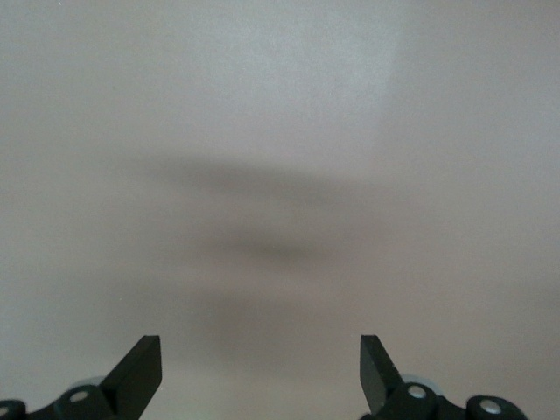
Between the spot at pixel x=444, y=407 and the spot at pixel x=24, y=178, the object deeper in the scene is the spot at pixel x=24, y=178.
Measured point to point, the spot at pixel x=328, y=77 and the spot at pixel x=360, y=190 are 14 centimeters apart.
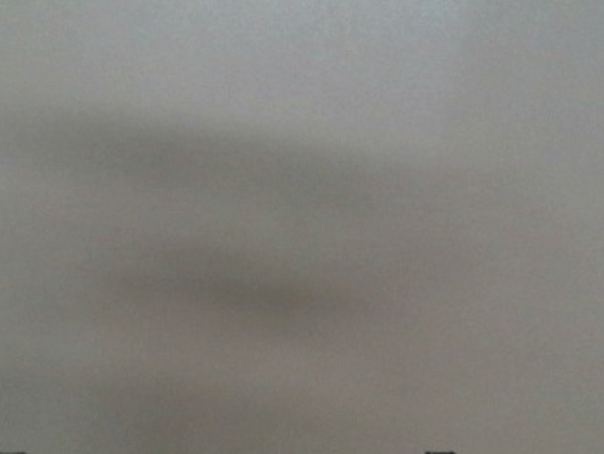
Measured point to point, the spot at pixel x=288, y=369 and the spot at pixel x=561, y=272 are 20 centimeters apart.
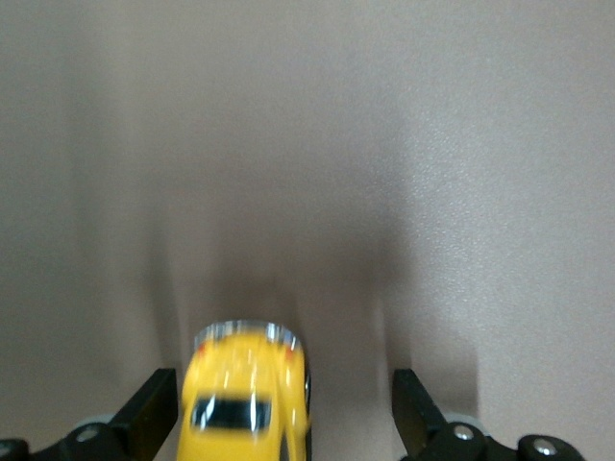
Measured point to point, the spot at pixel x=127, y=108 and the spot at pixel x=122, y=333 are 9 centimeters apart.
